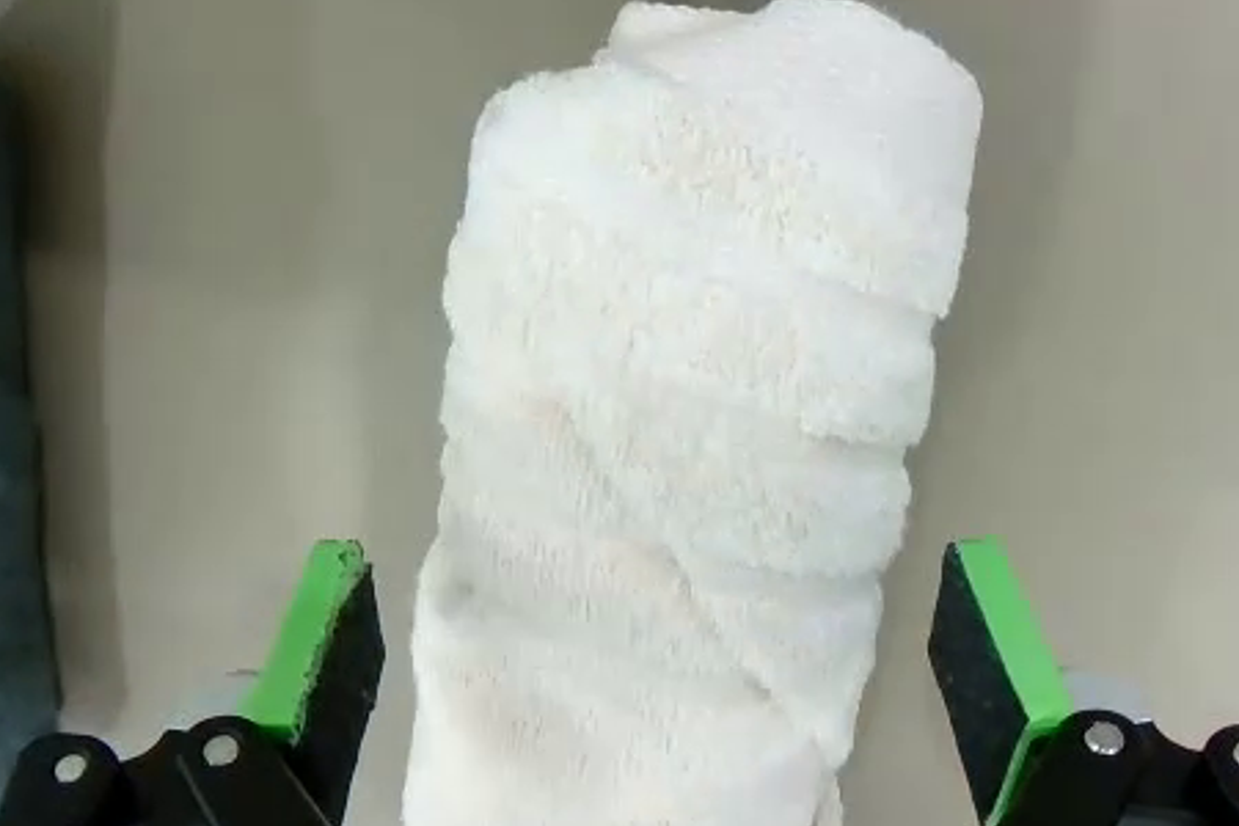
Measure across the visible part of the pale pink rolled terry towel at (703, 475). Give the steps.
Real size ≈ 6.8 cm
Opposite edges: (444, 445), (909, 500)
Size in the image = √((909 − 444)² + (500 − 445)²) = 468 px
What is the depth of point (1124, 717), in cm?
9.8
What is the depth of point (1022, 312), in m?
0.183
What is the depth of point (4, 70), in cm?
20.6
